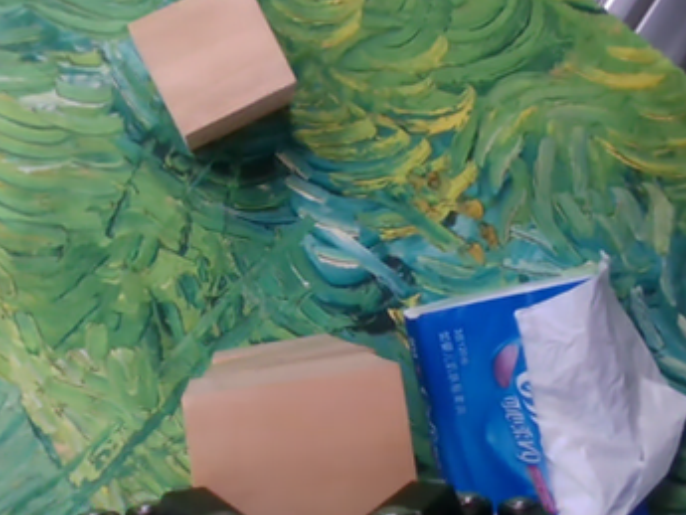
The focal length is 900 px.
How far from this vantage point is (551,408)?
17.45 inches

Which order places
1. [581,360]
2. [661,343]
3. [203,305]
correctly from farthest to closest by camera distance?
[661,343], [203,305], [581,360]

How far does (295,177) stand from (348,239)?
44mm

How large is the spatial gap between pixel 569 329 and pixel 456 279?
0.071 metres

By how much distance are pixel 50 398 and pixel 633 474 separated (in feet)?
0.966

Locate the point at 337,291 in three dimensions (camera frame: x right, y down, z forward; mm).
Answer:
(-3, 18, 482)

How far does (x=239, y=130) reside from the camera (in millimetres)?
479

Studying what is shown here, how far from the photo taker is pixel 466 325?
1.457 ft

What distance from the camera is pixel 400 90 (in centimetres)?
49.1

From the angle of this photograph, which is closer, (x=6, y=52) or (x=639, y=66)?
(x=6, y=52)

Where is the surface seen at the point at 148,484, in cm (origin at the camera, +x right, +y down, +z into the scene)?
(-10.1, 11.7, 46.4)

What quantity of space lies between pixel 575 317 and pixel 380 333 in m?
0.102

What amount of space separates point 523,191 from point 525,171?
0.037ft

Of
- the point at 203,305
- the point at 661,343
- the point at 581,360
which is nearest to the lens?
the point at 581,360

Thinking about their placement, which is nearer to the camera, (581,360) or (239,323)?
(581,360)

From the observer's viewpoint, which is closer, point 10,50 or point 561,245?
point 10,50

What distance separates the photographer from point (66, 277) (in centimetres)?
46.4

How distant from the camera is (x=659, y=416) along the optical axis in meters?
0.476

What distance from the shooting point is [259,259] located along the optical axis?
1.567 ft

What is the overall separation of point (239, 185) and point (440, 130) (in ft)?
0.375

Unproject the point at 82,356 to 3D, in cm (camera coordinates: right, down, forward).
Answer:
(-13.5, 5.2, 46.4)

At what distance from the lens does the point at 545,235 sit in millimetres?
497

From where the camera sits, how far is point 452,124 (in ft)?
1.620
